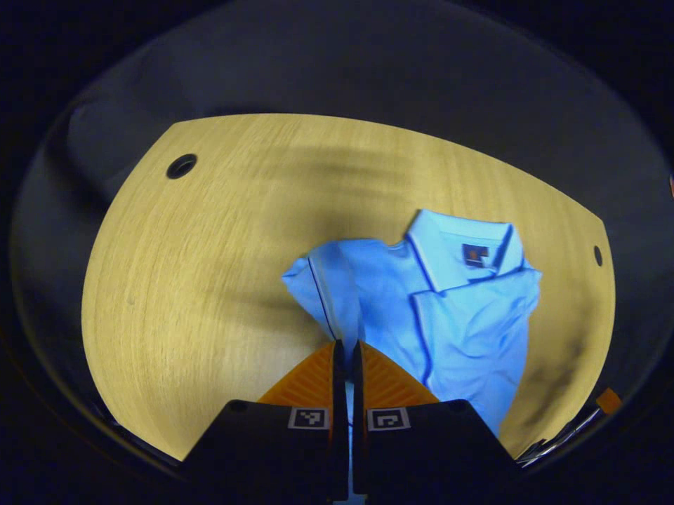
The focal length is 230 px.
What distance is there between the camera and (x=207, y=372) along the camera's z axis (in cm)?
18.8

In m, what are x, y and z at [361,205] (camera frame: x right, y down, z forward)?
(0.029, -0.064, 0.260)

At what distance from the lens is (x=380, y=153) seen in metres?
0.288

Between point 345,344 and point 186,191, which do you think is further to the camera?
point 186,191

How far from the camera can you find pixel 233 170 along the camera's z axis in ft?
0.925

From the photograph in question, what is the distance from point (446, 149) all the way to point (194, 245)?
400 millimetres

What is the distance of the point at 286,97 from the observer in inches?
10.35

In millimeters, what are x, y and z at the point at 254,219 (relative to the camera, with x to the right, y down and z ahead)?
(-99, -46, 255)

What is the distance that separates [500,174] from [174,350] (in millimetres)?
563

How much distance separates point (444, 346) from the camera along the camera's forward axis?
0.192 metres

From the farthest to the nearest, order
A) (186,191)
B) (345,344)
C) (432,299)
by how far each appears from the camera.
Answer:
(186,191), (432,299), (345,344)

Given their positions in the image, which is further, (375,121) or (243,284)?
(375,121)

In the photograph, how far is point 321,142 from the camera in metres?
0.294

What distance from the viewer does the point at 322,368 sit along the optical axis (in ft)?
0.339

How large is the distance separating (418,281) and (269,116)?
383 millimetres

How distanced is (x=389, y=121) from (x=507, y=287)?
0.321 meters

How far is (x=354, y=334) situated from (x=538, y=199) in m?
0.418

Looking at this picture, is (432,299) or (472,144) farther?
(472,144)

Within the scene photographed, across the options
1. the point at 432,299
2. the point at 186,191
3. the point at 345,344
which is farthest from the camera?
the point at 186,191

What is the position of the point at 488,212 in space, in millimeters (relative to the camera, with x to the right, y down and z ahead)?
(214, -67, 263)

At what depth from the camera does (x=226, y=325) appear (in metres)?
0.209

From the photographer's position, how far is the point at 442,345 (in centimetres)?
19.2

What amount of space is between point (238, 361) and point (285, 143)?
33.3 cm
